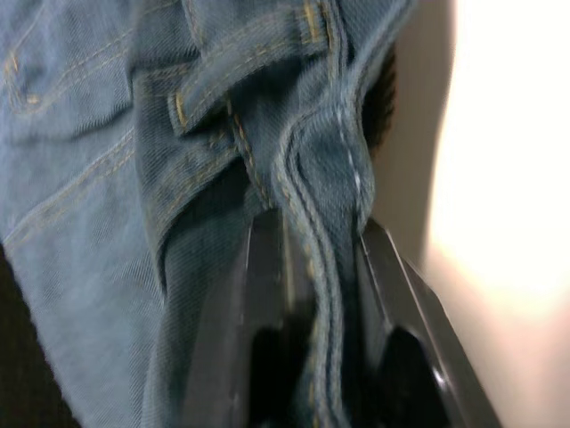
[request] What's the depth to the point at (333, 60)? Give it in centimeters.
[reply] 8.1 cm
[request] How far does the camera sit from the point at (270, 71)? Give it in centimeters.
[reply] 8.7 cm
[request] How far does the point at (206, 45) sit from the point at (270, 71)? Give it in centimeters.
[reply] 2.4 cm
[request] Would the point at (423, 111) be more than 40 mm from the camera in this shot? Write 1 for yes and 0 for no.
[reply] 1
